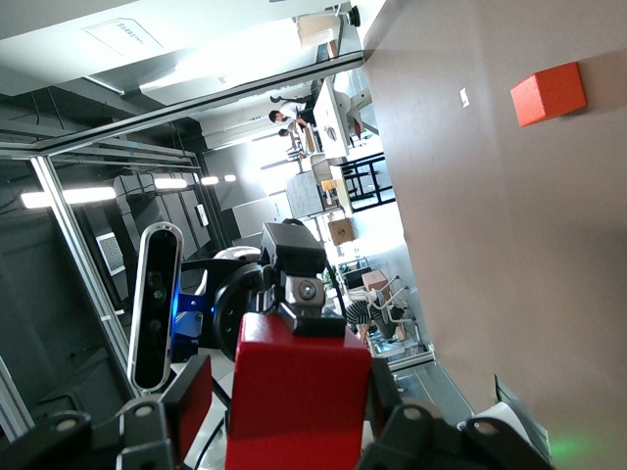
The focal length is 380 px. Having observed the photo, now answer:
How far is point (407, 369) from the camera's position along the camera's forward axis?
150.9 cm

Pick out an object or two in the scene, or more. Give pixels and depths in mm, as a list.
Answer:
- block (299,392): 140 mm

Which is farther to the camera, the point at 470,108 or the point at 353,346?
the point at 470,108

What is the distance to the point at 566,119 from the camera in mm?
449

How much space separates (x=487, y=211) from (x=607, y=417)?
36.5 cm

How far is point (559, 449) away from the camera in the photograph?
0.69m

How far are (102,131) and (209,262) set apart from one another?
131.0cm

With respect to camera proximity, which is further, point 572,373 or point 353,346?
point 572,373

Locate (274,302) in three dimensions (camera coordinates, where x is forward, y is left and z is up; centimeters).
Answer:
(16.5, 1.8, -2.9)

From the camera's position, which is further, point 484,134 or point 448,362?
point 448,362

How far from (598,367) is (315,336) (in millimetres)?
554

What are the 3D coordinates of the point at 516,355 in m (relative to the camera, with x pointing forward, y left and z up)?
(0.764, -0.407, -0.242)

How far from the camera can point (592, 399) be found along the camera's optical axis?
0.55 metres

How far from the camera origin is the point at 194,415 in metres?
0.13

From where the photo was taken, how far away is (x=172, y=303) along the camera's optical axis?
0.821ft

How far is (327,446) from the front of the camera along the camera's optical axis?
0.471ft

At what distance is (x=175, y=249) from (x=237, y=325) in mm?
66

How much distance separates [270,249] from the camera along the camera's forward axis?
0.590 ft
